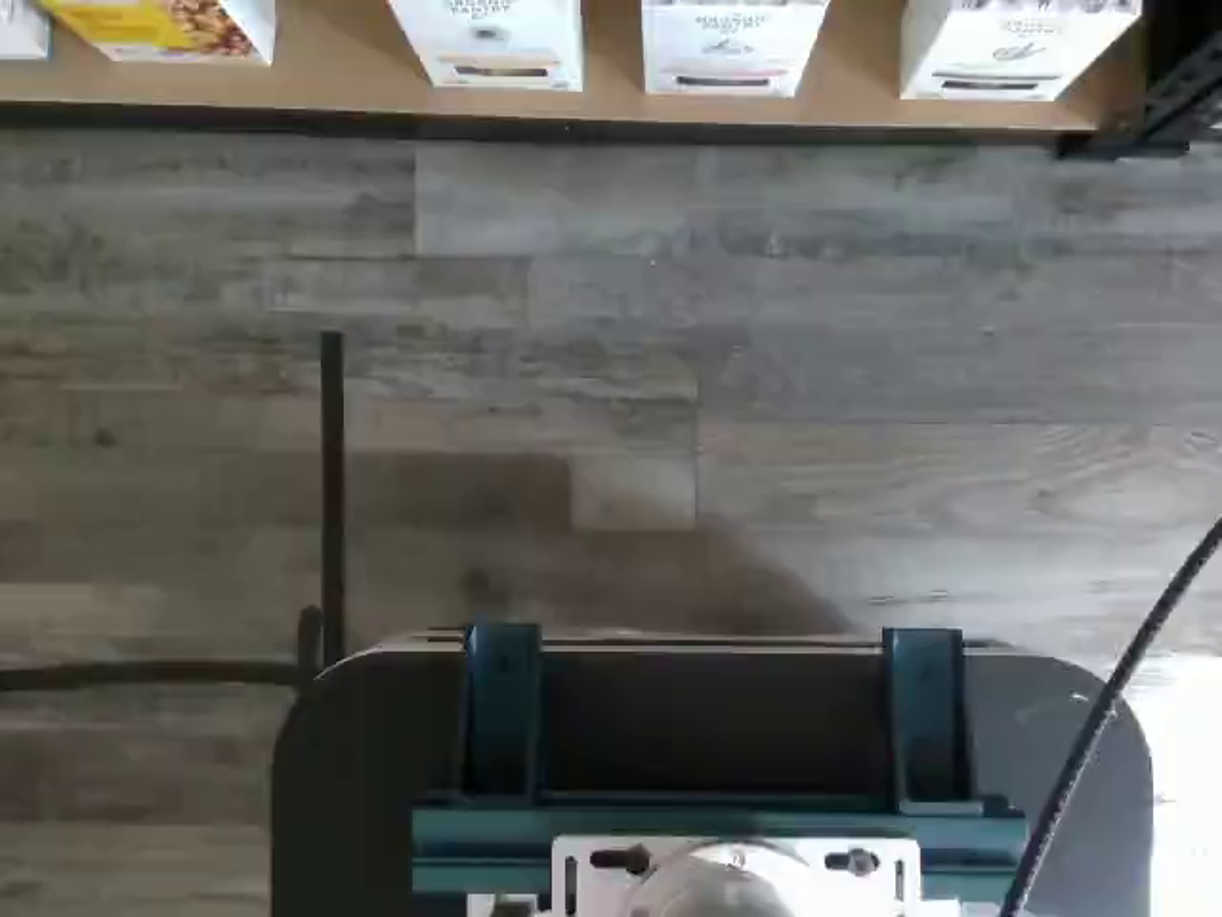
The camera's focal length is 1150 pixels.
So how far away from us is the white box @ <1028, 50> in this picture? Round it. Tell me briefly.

Somewhere near 80 cm.

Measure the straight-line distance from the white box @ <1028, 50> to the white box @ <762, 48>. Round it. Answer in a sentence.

They're about 18 cm apart.

